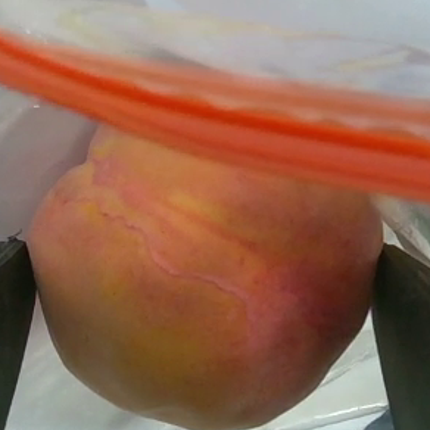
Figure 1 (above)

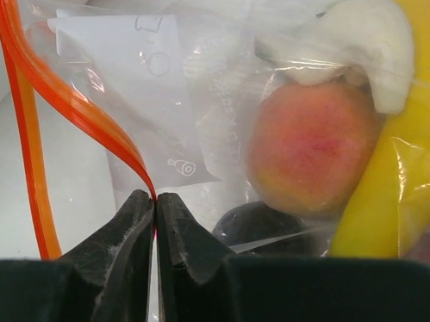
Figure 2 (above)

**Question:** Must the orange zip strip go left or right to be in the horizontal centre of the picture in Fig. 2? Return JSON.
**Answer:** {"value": "right"}

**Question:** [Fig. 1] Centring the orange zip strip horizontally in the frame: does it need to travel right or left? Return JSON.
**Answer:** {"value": "left"}

